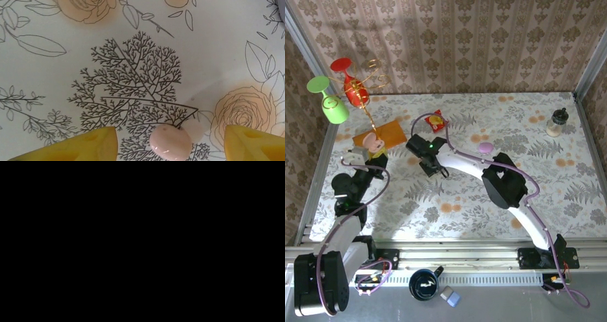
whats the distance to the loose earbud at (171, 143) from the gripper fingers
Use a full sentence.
The distance separating the loose earbud at (171, 143) from the fingertips is 1.2 centimeters.
